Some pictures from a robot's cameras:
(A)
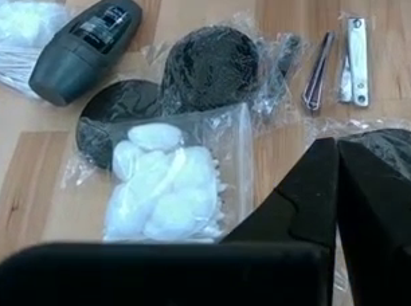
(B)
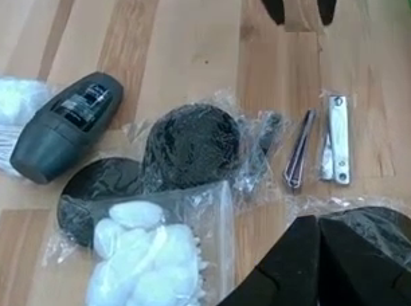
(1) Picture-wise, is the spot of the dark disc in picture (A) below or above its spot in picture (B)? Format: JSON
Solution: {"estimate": "above"}
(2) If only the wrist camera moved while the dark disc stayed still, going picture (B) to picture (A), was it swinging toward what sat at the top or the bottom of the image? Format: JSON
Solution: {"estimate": "the bottom"}
